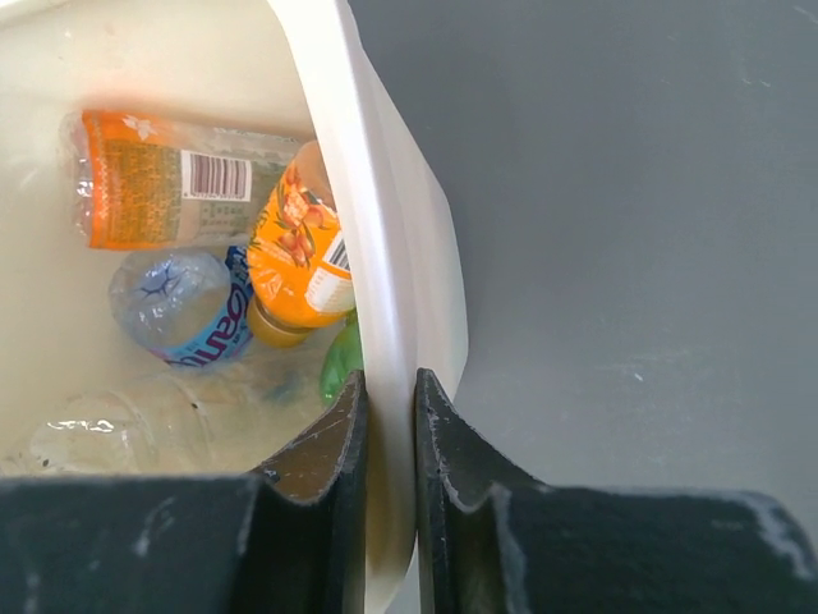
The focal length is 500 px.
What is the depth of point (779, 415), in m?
0.336
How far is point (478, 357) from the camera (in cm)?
37.6
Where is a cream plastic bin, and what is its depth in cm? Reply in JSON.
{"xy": [67, 335], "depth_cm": 22.9}
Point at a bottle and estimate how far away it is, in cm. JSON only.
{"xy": [180, 301], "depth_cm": 24.5}
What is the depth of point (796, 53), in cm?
32.3
